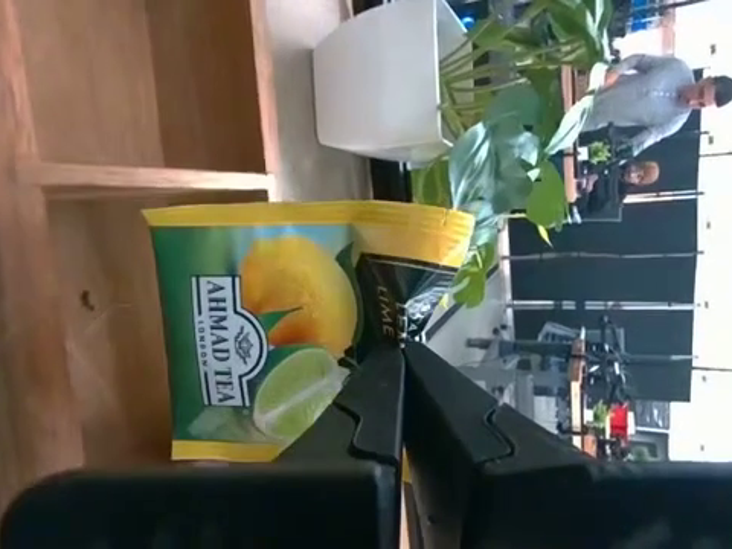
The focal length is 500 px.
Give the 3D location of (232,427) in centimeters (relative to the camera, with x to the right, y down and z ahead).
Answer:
(-3.0, 3.5, 11.2)

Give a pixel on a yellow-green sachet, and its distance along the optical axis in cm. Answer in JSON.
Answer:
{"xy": [275, 330], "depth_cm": 10.7}

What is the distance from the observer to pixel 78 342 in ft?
0.415

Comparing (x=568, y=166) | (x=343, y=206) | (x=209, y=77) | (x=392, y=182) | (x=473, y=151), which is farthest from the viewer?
(x=568, y=166)

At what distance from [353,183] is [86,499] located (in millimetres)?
261

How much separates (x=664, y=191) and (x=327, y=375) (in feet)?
12.978

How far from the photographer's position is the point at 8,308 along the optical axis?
73 mm

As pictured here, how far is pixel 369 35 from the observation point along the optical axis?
0.225m

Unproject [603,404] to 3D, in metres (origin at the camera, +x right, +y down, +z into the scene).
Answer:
(1.521, 0.836, 3.189)

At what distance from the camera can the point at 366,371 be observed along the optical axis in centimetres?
8.8

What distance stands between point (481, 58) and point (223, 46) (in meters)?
0.139

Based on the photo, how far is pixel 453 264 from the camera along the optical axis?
0.099 metres

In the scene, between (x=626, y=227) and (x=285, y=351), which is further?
(x=626, y=227)

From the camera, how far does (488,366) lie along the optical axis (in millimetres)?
3522

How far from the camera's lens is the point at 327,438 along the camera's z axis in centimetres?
6.4

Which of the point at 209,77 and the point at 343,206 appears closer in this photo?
the point at 343,206

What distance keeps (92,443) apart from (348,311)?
8.0 centimetres

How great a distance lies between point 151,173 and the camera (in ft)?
0.337
